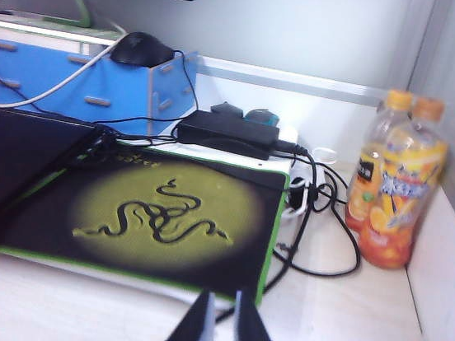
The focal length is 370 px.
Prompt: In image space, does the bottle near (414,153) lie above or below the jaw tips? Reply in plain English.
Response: In the shot, the bottle near (414,153) is above the jaw tips.

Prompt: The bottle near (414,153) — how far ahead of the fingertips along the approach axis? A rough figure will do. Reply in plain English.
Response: 298 mm or so.

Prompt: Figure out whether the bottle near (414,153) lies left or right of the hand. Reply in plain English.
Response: Easy: right.

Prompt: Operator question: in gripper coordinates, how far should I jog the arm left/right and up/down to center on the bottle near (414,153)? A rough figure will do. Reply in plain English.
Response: Shift 177 mm to the right and 152 mm down.

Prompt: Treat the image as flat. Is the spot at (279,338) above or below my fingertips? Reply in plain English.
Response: In the image, the spot at (279,338) is below the fingertips.

